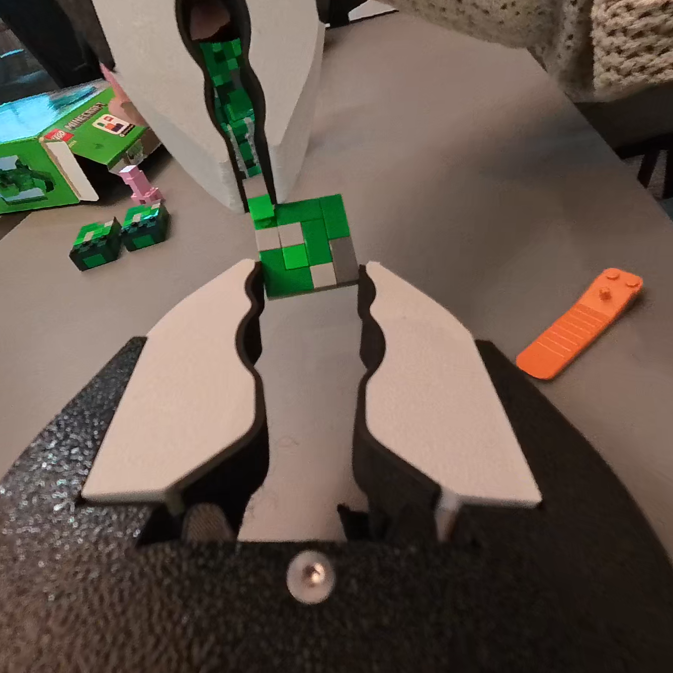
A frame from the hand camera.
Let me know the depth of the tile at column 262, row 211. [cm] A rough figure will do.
Approx. 13 centimeters
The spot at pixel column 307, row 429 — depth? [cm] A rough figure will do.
Approx. 19 centimeters
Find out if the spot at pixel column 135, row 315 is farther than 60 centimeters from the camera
No
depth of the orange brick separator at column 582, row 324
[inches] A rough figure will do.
Approx. 8 inches
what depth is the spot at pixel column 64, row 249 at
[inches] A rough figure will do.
Approx. 14 inches
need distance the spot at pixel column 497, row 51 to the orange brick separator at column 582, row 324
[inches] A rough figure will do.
Approx. 17 inches
